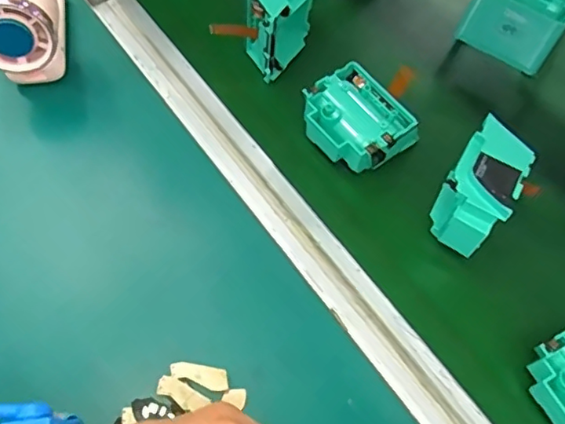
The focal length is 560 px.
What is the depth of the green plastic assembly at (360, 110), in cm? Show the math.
Opposite edges: (315, 81), (393, 156)
Actual span ≈ 8.4 cm
Span in the image = √((393 − 315)² + (156 − 81)²) = 108 px
Depth = focal length × actual span / span in the image = 560 × 8.4 / 108 = 43.6 cm
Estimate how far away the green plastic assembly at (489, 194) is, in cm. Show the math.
Opposite edges: (516, 136), (446, 246)
Actual span ≈ 9.2 cm
Span in the image = √((516 − 446)² + (246 − 136)²) = 130 px
Depth = focal length × actual span / span in the image = 560 × 9.2 / 130 = 39.6 cm
